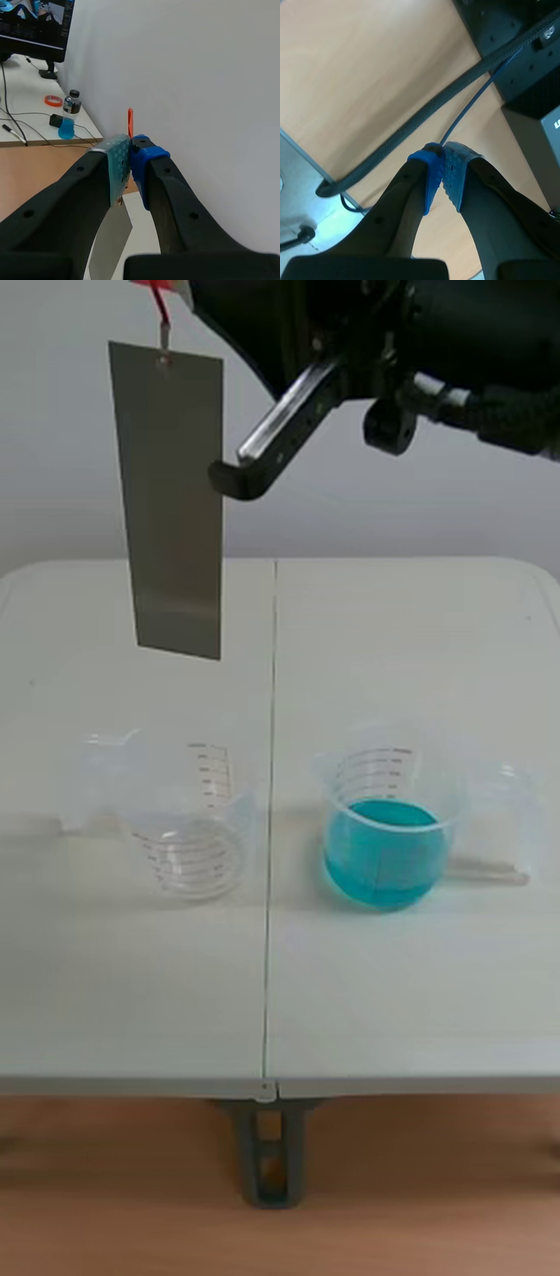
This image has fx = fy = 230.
Input: Between the spot at x=59, y=114 and the spot at x=56, y=180, what's closest to the camera?
A) the spot at x=59, y=114
B) the spot at x=56, y=180
Output: B
Input: In this photo, does the spot at x=146, y=133 lie less than 79 inches from the point the shot was taken from?
A) No
B) Yes
Output: B
Input: is the spot at x=141, y=114 behind the spot at x=268, y=75 depth-wise
A) Yes
B) No
Output: A
Input: distance camera the spot at x=275, y=247
A) 21.1 inches
B) 34.3 inches
C) 13.0 inches
D) 55.7 inches
Output: A
Input: From the viewpoint of this shot, is the spot at x=265, y=120 under 43 inches away?
A) Yes
B) No
Output: A
Input: Please give distance of the spot at x=141, y=114 from the spot at x=265, y=120.
A) 9.6 inches
B) 19.2 inches
Output: B
Input: What's the length of the vector from the spot at x=59, y=114 to the spot at x=56, y=180?
A) 9.8 inches
B) 17.7 inches
Output: B
